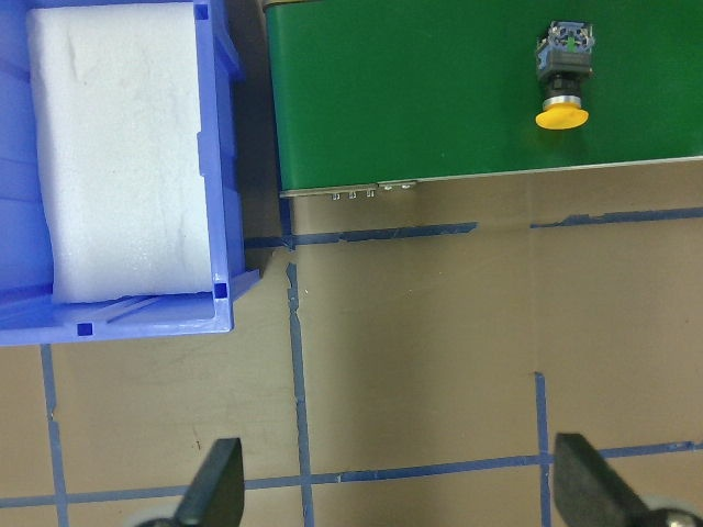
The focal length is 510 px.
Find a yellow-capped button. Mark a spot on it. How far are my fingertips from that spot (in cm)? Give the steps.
Where the fingertips would meet: at (393, 447), depth: about 16.0 cm
Yellow-capped button: at (562, 115), depth: about 40.3 cm
Ahead = object depth - fingertip depth = 40.3 - 16.0 = 24.3 cm
Right of the fingertips: about 15.2 cm
Down from the fingertips: about -17.5 cm
Total distance = sqrt(ahead^2 + right^2 + down^2) = sqrt(24.3^2 + 15.2^2 + (-17.5)^2) = 33.6 cm
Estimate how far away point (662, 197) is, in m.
0.50
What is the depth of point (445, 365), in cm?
50.3
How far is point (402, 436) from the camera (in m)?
0.51
